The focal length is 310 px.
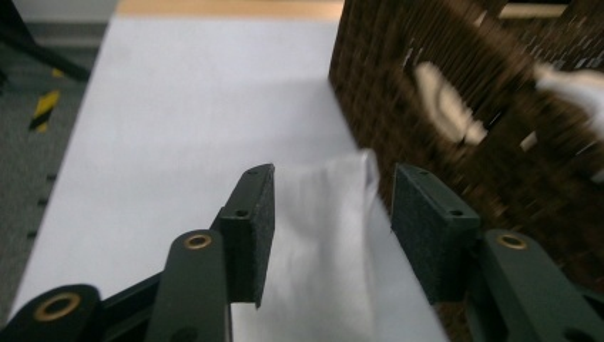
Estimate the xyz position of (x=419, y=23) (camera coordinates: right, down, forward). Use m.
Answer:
(0.060, -0.076, 0.158)

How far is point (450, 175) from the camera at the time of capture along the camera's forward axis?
0.149 metres

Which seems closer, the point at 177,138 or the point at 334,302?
the point at 334,302

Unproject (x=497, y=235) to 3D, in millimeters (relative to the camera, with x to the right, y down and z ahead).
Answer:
(43, 14, 68)

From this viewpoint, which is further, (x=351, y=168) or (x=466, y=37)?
(x=351, y=168)

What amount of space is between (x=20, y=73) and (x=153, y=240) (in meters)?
1.449

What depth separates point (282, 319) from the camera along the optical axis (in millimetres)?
163

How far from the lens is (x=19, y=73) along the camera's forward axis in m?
1.164

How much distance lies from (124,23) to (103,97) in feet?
0.391

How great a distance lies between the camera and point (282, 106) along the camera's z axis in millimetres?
265

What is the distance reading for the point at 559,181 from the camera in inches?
3.98

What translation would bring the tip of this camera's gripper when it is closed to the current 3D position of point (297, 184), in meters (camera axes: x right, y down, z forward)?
(-0.013, 0.002, 0.103)

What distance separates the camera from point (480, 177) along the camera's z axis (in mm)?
132

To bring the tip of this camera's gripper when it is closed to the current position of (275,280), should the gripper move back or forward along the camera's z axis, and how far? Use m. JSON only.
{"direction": "forward", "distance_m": 0.062}

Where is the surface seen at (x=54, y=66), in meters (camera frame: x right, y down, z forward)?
(-0.907, -0.385, 1.123)

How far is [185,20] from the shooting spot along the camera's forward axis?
334 mm

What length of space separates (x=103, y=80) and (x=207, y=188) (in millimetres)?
148

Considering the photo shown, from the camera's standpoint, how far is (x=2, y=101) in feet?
3.528

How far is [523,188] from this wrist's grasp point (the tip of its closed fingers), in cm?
7.3

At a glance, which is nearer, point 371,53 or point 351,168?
point 371,53

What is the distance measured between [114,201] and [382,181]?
6.86 inches

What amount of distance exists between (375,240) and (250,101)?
15.3 centimetres

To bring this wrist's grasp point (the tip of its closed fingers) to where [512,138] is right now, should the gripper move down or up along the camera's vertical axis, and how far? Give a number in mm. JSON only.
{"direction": "up", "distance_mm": 20}

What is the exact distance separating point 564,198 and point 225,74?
26.0 centimetres

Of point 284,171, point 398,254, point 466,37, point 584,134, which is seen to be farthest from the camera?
point 284,171

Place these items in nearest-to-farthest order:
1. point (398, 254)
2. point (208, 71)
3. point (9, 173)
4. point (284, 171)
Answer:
point (398, 254)
point (284, 171)
point (208, 71)
point (9, 173)

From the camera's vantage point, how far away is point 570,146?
96mm
